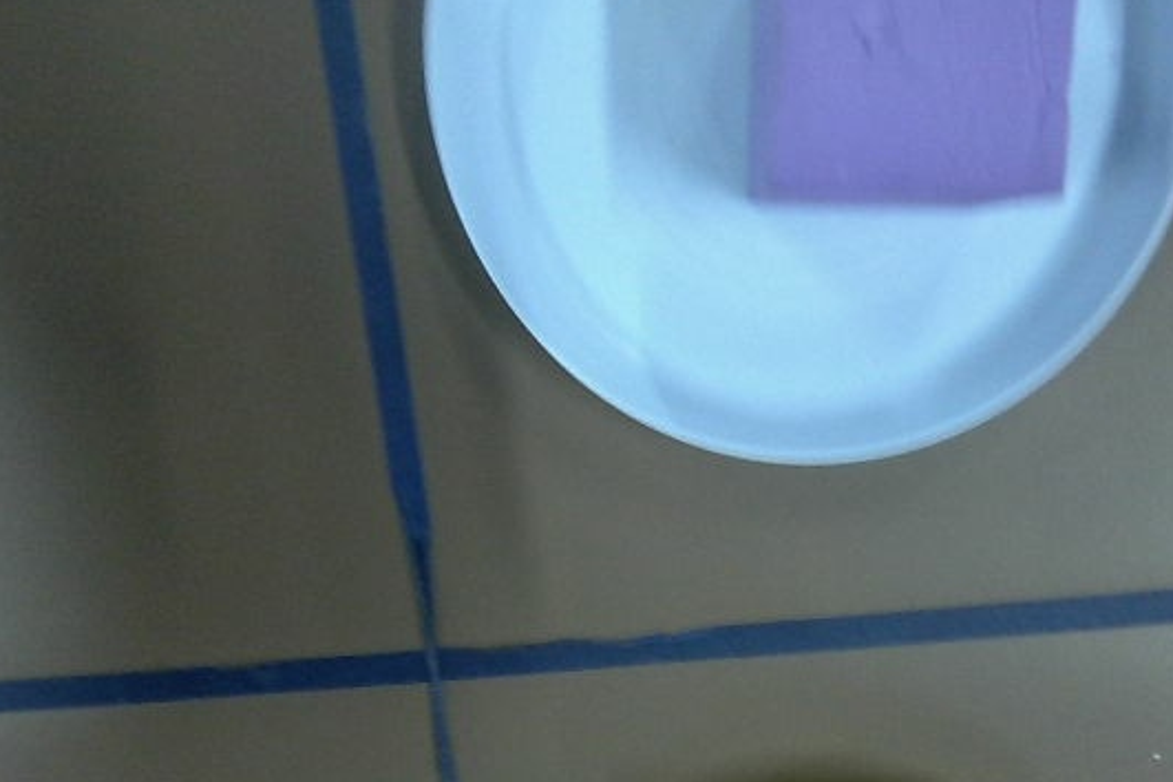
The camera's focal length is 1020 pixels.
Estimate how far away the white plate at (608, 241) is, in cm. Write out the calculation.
Real size ≈ 19.0 cm
Edge pixels: (462, 218), (1169, 218)
Apparent size = 1169 - 462 = 707 px
Distance from the camera = focal length * real size / apparent size = 1020 * 19.0 / 707 = 27.4 cm
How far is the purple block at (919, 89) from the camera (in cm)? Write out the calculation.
Real size ≈ 7.8 cm
Edge pixels: (754, 89), (1068, 89)
Apparent size = 1068 - 754 = 314 px
Distance from the camera = focal length * real size / apparent size = 1020 * 7.8 / 314 = 25.3 cm
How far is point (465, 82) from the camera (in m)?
0.271
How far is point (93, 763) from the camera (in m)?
0.321
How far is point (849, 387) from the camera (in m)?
0.291
